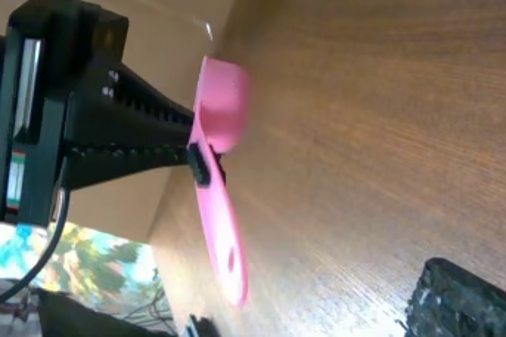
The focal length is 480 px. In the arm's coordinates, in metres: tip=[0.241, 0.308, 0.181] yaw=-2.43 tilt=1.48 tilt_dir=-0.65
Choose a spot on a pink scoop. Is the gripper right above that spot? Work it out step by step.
Pink scoop: pixel (220, 111)
Going straight down, the gripper lands: right of the image
Error right in the image ≈ -0.037 m
Error up in the image ≈ 0.111 m
Image right, in the arm's axes = (cos(yaw), sin(yaw)) = (cos(-2.43), sin(-2.43)) = (-0.757, -0.653)
Image up, in the arm's axes = (-sin(yaw), cos(yaw)) = (0.653, -0.757)
Move = error right × image right + error up × image up = -0.037 × (-0.757, -0.653) + 0.111 × (0.653, -0.757) = (0.100, -0.060) m
Target = tip + move = (0.241, 0.308) + (0.100, -0.060) = (0.341, 0.248) m
Distance to move = √(0.100² + (-0.060)²) = 0.117 m
Lined up (within 0.02 m)? 0.117 ≥ 0.02, so no
